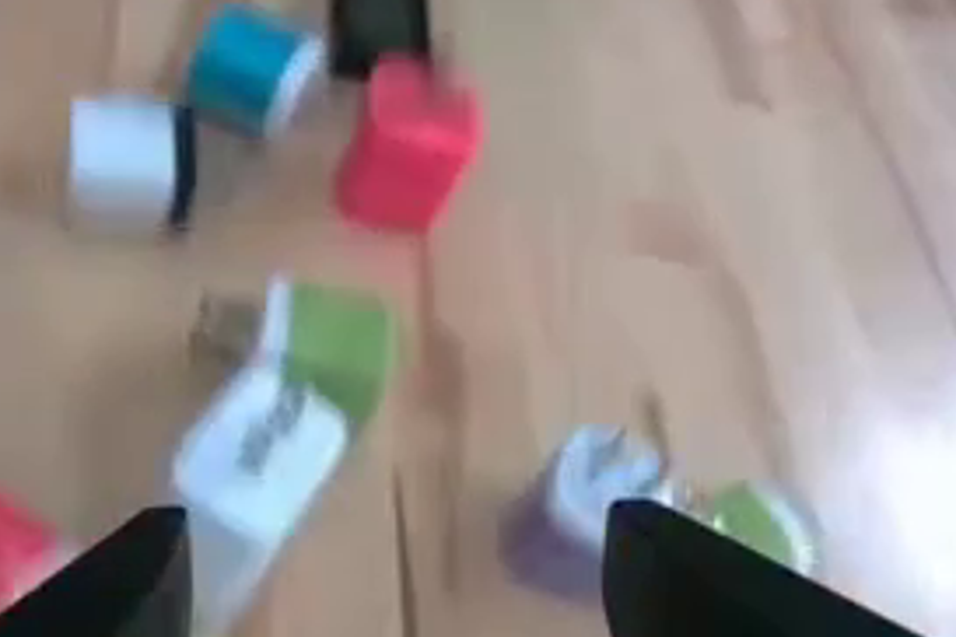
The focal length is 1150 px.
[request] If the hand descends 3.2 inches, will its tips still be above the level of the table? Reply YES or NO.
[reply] YES.
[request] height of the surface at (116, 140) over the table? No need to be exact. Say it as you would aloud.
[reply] One inch.
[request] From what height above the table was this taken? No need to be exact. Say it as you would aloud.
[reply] Ten inches.
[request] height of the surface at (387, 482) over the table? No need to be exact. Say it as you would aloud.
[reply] Zero inches.
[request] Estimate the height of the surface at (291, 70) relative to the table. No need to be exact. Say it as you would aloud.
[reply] One inch.
